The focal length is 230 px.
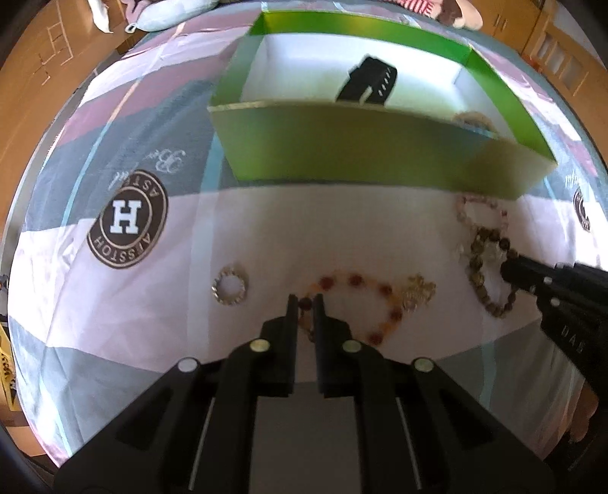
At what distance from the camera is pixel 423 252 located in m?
0.15

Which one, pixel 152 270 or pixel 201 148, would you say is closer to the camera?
pixel 152 270

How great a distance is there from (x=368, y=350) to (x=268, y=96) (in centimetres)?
22.6

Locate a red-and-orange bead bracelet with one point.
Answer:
(357, 283)

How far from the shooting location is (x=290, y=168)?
15.0 cm

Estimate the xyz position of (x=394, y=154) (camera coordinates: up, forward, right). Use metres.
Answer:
(0.054, 0.130, 0.056)

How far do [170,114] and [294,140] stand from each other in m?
0.17

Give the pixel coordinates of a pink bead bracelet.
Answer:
(483, 212)

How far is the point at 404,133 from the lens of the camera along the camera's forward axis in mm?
112

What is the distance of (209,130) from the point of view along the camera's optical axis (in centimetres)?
18.2

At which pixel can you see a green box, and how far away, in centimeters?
(364,160), 13.9 centimeters

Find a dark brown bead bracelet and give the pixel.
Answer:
(483, 266)

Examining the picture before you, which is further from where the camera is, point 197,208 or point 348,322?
point 197,208

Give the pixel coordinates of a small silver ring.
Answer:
(230, 288)

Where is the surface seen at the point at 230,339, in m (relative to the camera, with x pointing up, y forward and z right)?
(-0.059, 0.128, -0.044)

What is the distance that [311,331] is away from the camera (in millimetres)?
131

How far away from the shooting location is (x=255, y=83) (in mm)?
179

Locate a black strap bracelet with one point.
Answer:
[370,81]

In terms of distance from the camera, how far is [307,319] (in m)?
0.13

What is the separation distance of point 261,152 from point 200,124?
0.10 metres

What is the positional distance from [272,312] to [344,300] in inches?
1.73

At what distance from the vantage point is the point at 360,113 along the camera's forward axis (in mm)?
101

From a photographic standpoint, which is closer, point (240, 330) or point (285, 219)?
point (240, 330)
